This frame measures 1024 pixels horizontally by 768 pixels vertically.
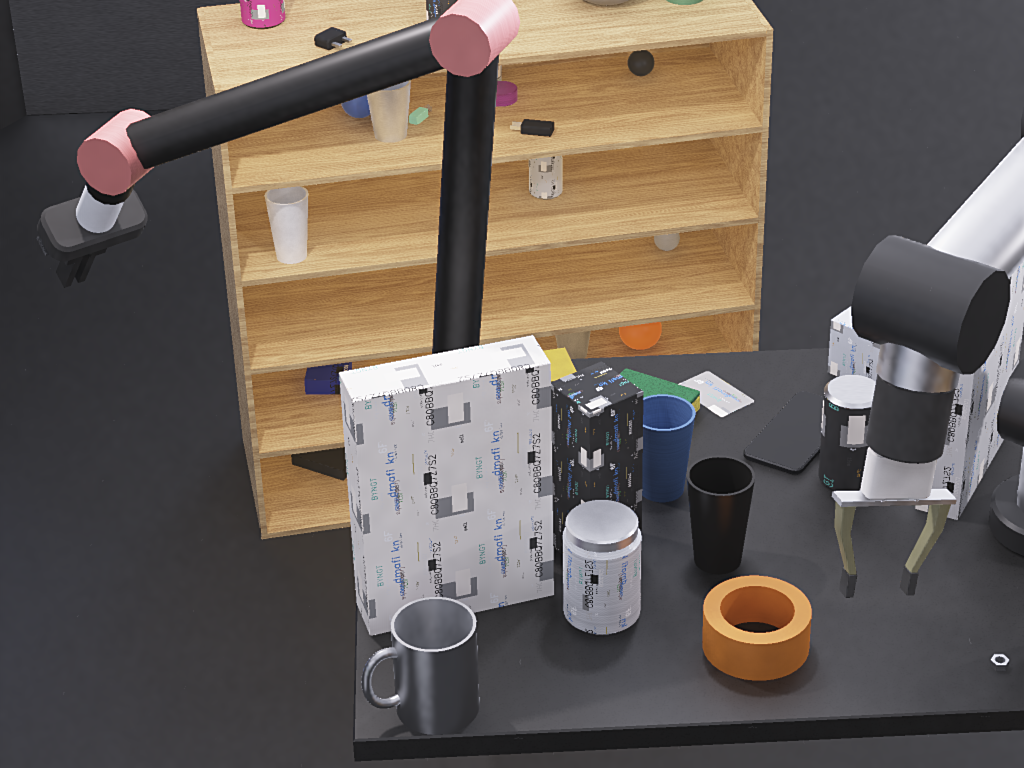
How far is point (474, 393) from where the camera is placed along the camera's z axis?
86.88 inches

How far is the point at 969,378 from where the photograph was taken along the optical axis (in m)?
2.371

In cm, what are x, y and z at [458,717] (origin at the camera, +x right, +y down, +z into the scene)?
(-5.3, 32.8, 219.7)

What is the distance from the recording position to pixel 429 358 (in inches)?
87.72

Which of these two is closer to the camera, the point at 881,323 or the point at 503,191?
the point at 881,323

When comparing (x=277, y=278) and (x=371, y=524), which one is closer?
(x=371, y=524)

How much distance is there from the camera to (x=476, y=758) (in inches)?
124.83

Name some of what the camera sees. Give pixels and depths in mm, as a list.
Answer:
- nut (999,662): 2273 mm
- cup (719,511): 2346 mm

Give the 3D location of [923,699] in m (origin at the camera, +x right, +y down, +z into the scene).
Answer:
(0.411, 0.315, 2.229)

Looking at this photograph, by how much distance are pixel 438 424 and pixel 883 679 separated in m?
0.519

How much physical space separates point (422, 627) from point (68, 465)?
1705 mm

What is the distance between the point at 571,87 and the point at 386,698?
153.6 cm

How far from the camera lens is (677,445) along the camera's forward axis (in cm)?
246.4

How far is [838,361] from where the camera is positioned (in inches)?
106.57

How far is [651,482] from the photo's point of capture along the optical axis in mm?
2499

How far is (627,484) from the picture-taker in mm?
2368

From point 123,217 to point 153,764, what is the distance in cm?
103.1

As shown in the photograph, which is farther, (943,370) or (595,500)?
(595,500)
